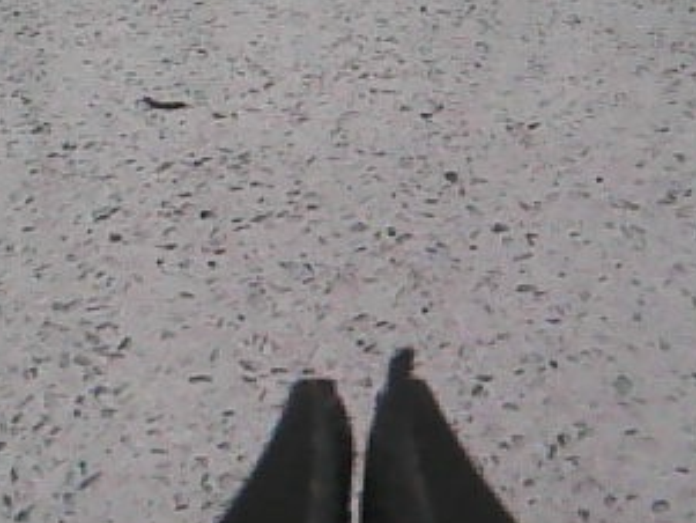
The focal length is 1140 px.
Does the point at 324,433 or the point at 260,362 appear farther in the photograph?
the point at 260,362

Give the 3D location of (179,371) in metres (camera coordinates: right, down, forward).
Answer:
(-0.027, 0.018, 0.188)

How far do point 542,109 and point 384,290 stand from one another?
0.067m

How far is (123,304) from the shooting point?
201 millimetres

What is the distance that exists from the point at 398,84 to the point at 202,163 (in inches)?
1.99

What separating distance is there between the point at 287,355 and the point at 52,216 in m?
0.060

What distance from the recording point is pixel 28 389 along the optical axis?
7.32 inches

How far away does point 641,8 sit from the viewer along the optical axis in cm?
27.8

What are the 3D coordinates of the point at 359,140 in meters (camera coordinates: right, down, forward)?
(0.002, -0.025, 0.236)

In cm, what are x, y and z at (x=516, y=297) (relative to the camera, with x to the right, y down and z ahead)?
(2.9, 0.6, 19.9)

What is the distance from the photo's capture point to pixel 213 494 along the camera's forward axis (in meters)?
0.170

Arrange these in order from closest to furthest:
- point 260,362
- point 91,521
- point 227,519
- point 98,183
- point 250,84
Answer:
point 227,519
point 91,521
point 260,362
point 98,183
point 250,84

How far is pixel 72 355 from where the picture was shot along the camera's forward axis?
0.191 meters

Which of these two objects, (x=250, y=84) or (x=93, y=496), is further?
(x=250, y=84)

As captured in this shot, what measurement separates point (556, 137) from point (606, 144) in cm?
1.0

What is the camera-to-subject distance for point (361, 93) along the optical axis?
25.0cm

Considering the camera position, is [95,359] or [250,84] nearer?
[95,359]

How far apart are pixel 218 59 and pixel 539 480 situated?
0.134 m

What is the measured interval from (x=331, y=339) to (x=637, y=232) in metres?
0.062

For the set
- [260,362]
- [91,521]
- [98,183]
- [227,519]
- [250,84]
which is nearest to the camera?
[227,519]

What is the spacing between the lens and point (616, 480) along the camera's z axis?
170 mm

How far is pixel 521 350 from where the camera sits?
0.623 ft

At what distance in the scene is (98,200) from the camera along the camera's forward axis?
223 mm
